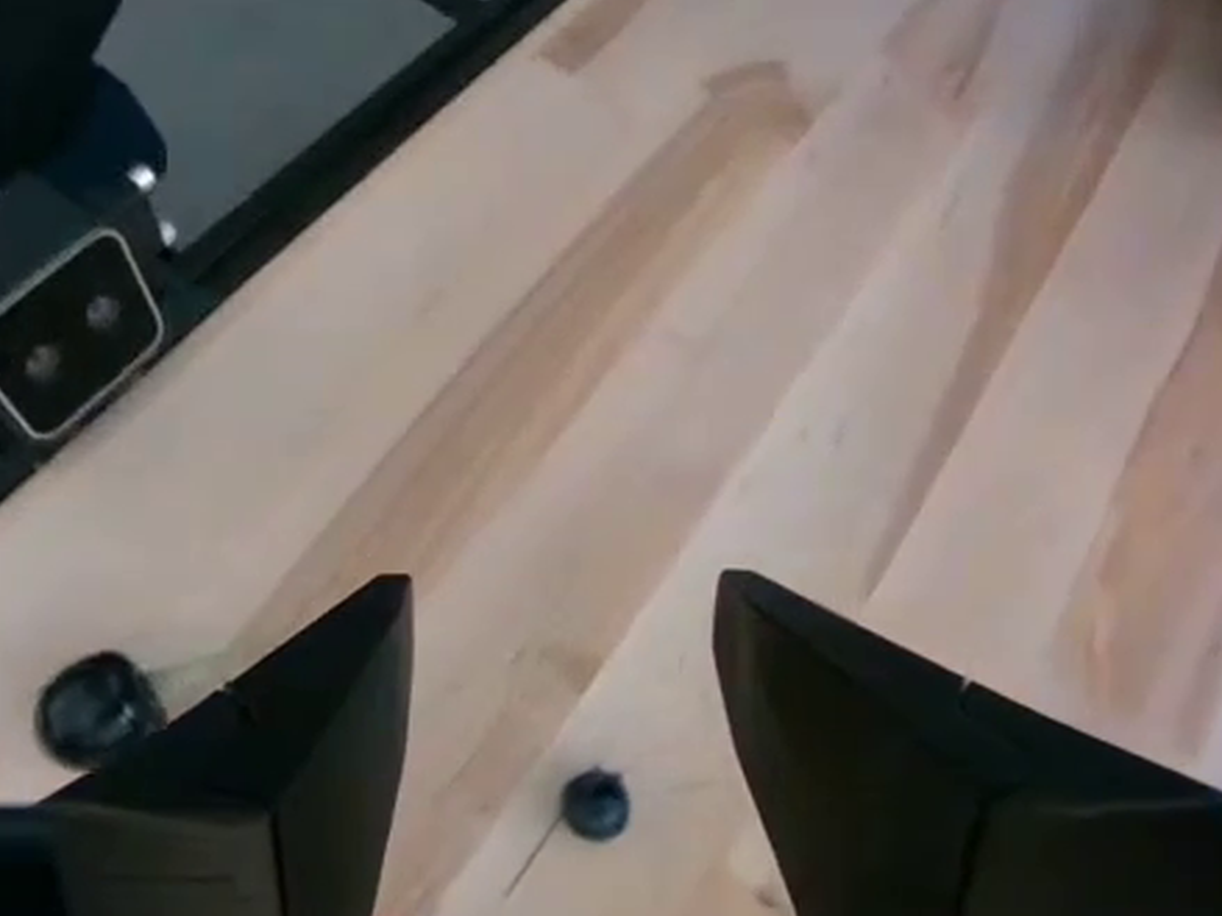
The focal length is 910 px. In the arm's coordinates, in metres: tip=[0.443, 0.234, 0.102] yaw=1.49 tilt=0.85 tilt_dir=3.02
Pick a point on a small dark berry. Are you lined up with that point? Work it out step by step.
Small dark berry: at (591, 803)
Where the gripper would land if lowered vertically: (518, 777)
Offset right in the picture ~ 0.016 m
Offset up in the picture ~ -0.006 m
Picture right, in the arm's axes = (cos(yaw), sin(yaw)) = (cos(1.49), sin(1.49)) = (0.081, 0.997)
Picture up, in the arm's axes = (-sin(yaw), cos(yaw)) = (-0.997, 0.081)
Move = offset right * picture right + offset up * picture up = 0.016 * (0.081, 0.997) + (-0.006) * (-0.997, 0.081) = (0.007, 0.015) m
Target = tip + move = (0.443, 0.234) + (0.007, 0.015) = (0.450, 0.249) m
Length of the move = sqrt(0.007**2 + 0.015**2) = 0.017 m
Lined up (within 0.02 m)? 0.017 < 0.02, so yes
